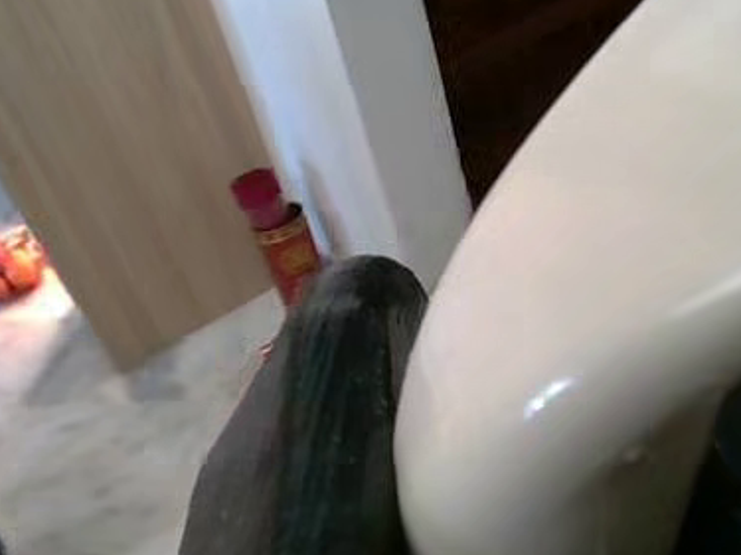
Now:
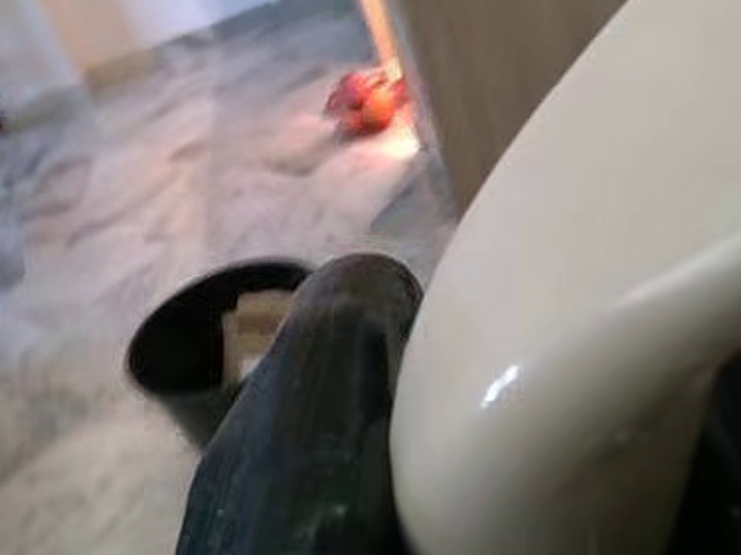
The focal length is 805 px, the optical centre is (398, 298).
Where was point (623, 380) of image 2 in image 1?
moved
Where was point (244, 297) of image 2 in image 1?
out of view
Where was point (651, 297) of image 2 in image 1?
moved
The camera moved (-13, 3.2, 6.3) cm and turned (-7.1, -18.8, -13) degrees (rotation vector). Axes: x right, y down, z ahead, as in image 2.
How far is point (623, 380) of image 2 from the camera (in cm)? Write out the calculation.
Match in image 1: it moved, so can't triangulate
Depth by eye ≈ 6.6 cm
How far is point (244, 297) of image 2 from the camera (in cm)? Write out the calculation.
Match in image 1: out of view, so can't triangulate
Depth by eye ≈ 116.2 cm
